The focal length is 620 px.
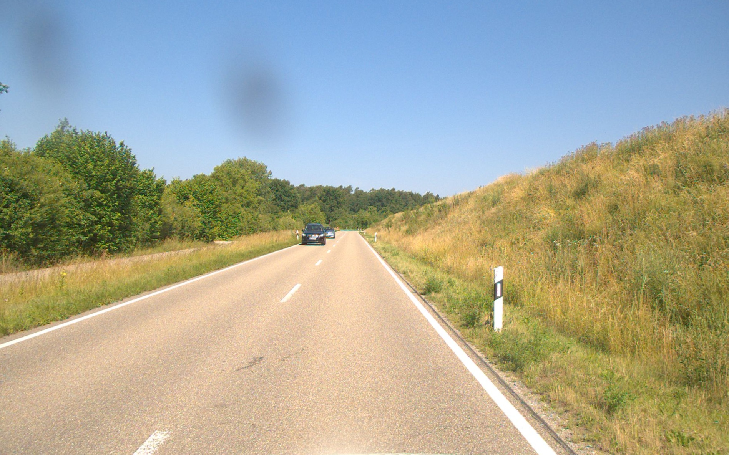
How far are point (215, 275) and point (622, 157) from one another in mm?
16011

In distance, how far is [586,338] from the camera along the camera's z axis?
9295 mm

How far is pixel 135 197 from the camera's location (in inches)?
1500

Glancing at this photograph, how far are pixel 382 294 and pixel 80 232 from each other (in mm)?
20165

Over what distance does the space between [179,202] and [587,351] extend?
44036mm

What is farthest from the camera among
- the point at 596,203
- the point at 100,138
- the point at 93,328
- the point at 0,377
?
the point at 100,138

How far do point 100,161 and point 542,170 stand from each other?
23.0 m

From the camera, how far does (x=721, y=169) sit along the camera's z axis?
14197 millimetres

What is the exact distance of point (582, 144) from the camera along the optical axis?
93.7 feet

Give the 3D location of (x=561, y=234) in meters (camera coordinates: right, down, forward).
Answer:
(4.55, 0.16, 14.29)

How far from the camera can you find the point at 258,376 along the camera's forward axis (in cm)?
625

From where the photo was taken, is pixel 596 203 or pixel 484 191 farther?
pixel 484 191

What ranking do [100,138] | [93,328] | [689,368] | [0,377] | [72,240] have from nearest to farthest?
[0,377], [689,368], [93,328], [72,240], [100,138]

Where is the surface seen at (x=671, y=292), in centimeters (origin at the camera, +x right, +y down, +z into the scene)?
(457, 91, 919)

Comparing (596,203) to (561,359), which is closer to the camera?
(561,359)

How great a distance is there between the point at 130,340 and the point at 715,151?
14.4 meters

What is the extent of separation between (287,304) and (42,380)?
608 centimetres

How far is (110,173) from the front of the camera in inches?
1226

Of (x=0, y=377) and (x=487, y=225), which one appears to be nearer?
(x=0, y=377)

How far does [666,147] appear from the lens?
20.7 m

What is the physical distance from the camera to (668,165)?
52.9 ft

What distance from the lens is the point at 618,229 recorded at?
1430cm

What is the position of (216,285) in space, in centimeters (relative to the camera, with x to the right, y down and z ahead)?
(-360, 135, 1518)
